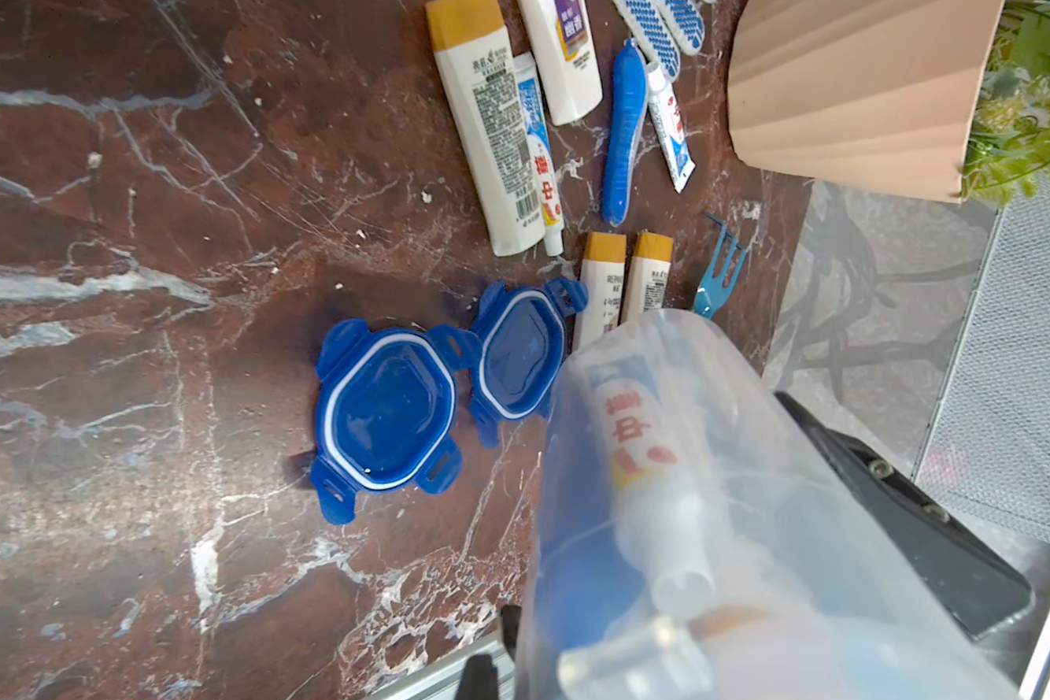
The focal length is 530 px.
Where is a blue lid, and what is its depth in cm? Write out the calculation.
Location: (519, 326)
Edge pixels: (485, 446), (537, 288)
Size in pixels = sqrt((537 - 485)^2 + (446 - 288)^2) = 166 px
Physical size ≈ 10.3 cm
Depth = focal length * physical size / size in pixels = 530 * 10.3 / 166 = 32.9 cm
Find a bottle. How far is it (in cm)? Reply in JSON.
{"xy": [471, 43], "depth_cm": 24.6}
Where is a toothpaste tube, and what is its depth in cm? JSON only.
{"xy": [660, 93], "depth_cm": 37.7}
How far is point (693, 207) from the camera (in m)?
0.486
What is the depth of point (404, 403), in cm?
29.7
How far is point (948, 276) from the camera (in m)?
0.680
